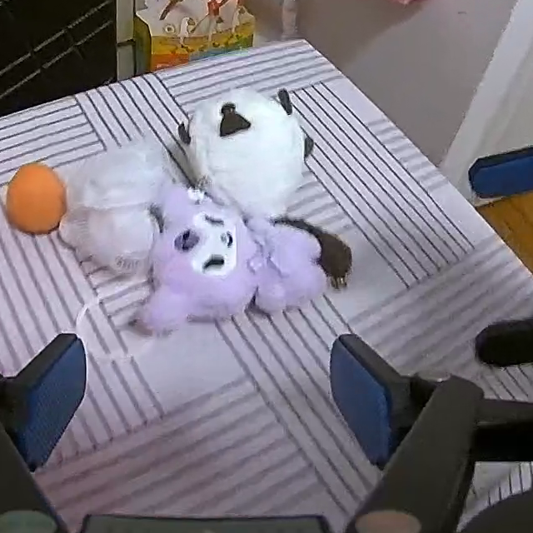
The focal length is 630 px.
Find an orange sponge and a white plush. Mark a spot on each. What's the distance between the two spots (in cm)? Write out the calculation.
Orange sponge: pixel (35, 200), depth ≈ 38.0 cm
White plush: pixel (246, 144), depth ≈ 38.4 cm
Gap in the image plane ≈ 13.6 cm
Depth gap = 38.4 - 38.0 = 0.4 cm
Total distance = sqrt(gap in the image plane^2 + depth gap^2) = sqrt(13.6^2 + 0.4^2) = 13.6 cm
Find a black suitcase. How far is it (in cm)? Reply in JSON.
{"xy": [8, 22], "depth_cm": 91.0}
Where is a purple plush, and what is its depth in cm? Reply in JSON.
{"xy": [220, 271], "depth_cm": 34.7}
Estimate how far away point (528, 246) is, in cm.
129.8
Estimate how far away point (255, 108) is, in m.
0.389
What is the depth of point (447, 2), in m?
0.978
